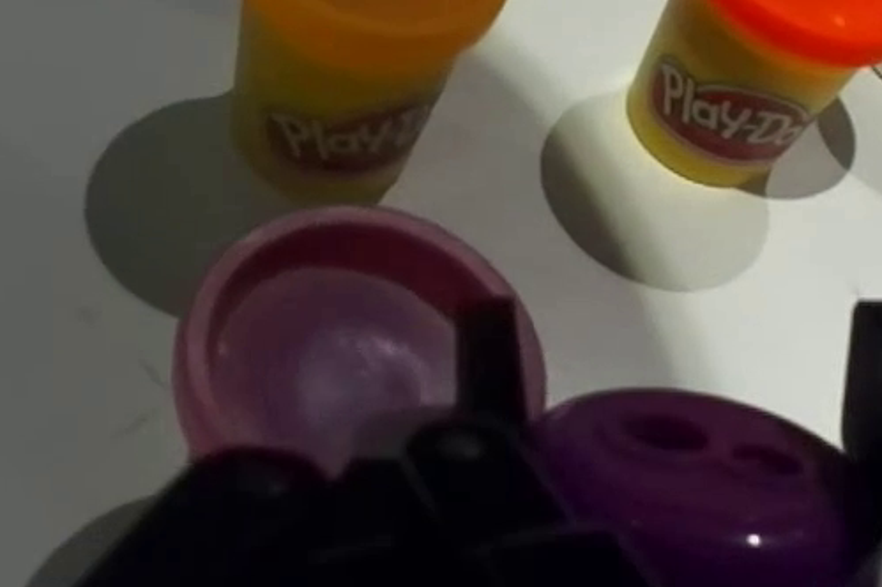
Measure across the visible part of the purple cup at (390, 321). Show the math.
Actual span ≈ 4.9 cm
Edges: (174, 380), (510, 289)
Span in the image = √((510 − 174)² + (380 − 289)²) = 348 px
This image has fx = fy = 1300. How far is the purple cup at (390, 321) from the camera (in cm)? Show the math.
Depth = focal length × actual span / span in the image = 1300 × 4.9 / 348 = 18.3 cm
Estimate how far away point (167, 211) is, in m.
0.25
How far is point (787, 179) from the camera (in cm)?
29.2
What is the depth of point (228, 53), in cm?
27.3
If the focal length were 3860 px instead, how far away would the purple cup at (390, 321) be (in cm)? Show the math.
Depth = focal length × actual span / span in the image = 3860 × 4.9 / 348 = 54.4 cm
